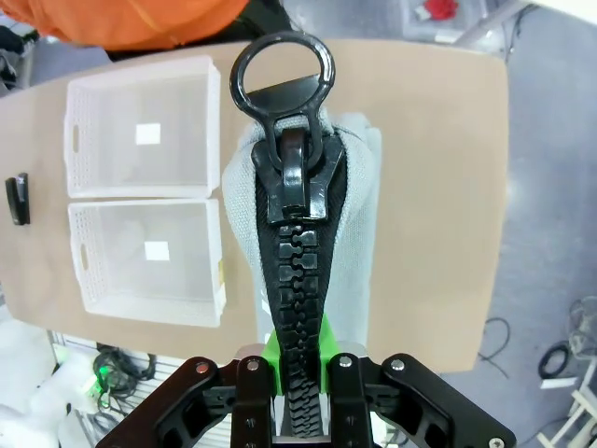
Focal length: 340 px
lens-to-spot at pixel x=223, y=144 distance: 0.542 m
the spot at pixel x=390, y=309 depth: 0.578 m
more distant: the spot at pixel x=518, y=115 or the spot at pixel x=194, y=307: the spot at pixel x=518, y=115
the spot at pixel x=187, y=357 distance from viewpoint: 0.639 m
